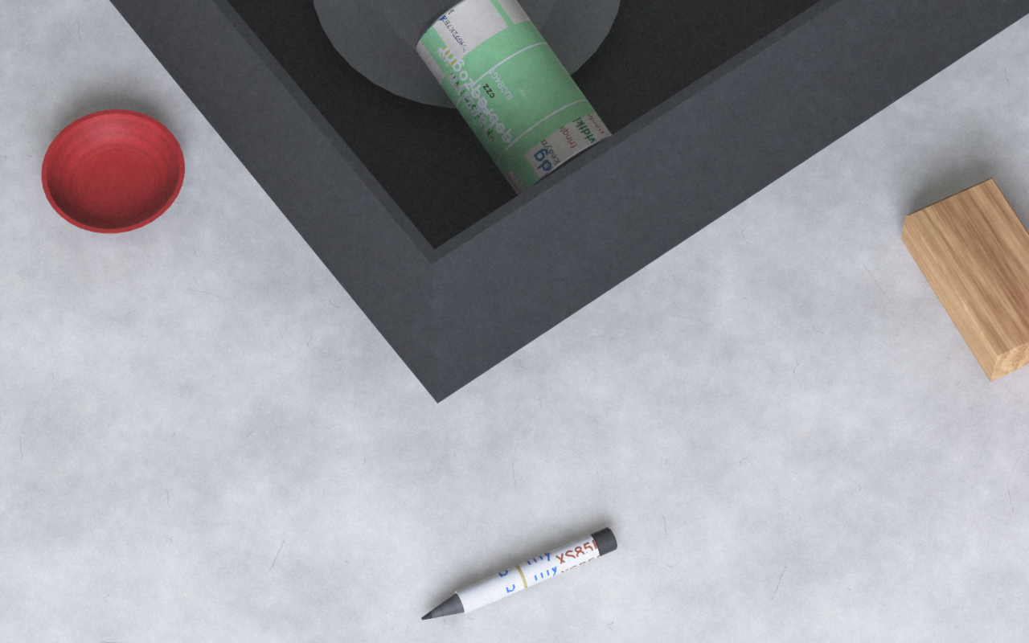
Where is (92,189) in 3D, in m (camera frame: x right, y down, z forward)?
(-0.253, -0.079, 2.050)

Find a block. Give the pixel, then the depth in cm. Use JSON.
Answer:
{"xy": [977, 272], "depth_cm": 199.4}

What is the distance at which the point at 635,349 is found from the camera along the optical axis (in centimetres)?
200.5

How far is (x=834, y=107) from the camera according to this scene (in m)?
2.029

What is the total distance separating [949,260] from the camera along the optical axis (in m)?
1.997

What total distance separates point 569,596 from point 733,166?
0.898ft

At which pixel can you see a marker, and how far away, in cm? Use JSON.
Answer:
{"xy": [526, 574], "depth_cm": 192.4}

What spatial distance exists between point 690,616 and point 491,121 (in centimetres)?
31.3

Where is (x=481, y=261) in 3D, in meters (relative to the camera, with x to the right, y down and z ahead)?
(-0.018, -0.033, 1.876)

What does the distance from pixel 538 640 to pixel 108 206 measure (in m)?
0.379

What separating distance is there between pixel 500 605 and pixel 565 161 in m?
0.262

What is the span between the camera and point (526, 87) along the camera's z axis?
1991 millimetres

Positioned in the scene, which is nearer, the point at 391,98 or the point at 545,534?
the point at 545,534

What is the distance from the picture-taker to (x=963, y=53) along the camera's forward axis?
2095 millimetres

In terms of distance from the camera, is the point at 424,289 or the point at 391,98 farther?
the point at 391,98

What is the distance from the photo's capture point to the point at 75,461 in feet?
6.466

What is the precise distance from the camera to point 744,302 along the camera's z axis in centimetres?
201.9

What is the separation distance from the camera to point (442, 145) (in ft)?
6.777
